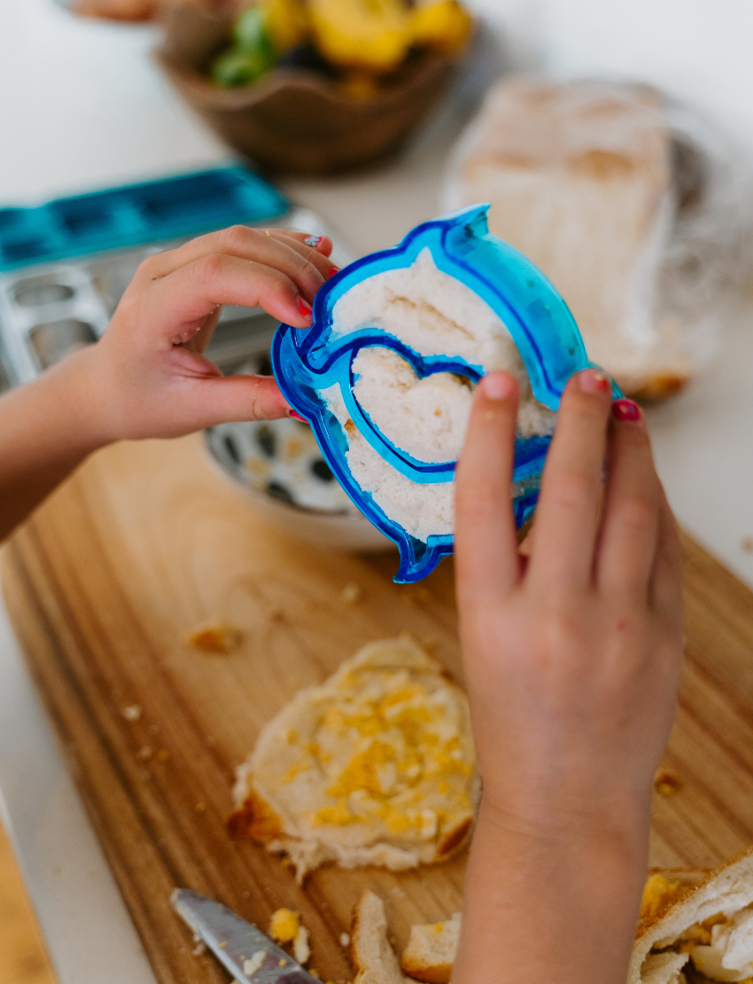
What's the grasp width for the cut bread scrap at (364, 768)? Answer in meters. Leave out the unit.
0.099
